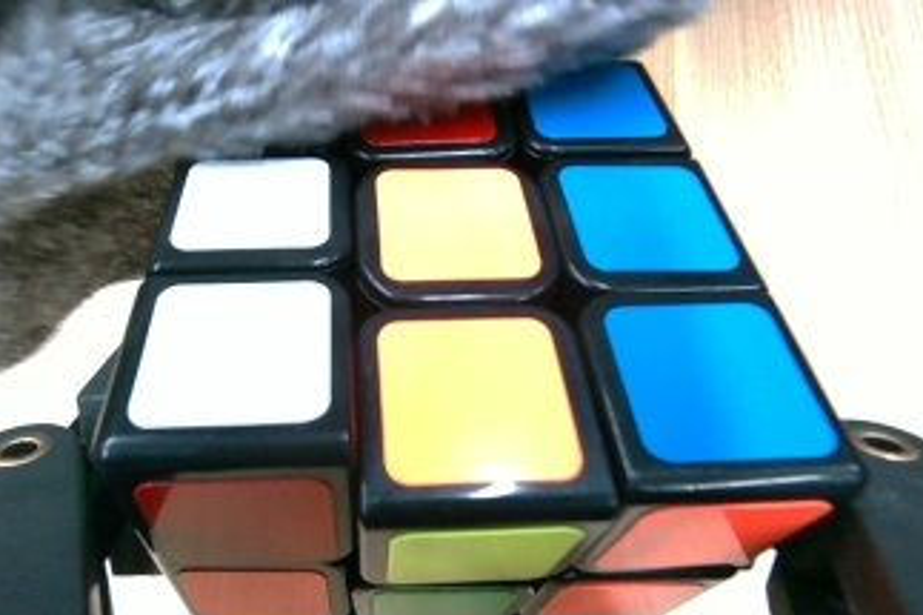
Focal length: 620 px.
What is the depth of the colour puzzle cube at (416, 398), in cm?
6.2
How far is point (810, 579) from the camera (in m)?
0.067
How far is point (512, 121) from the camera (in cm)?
8.2
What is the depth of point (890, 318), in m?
0.139
